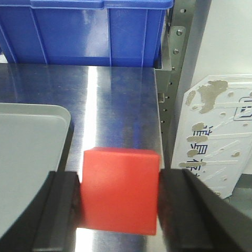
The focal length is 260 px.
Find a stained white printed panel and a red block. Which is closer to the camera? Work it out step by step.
Stained white printed panel: pixel (223, 136), depth ≈ 95.2 cm
Red block: pixel (119, 178), depth ≈ 10.8 cm
Depths: 10.8 < 95.2
Closer: red block
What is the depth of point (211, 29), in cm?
71.6
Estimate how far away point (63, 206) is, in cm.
9.0
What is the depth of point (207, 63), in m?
0.778
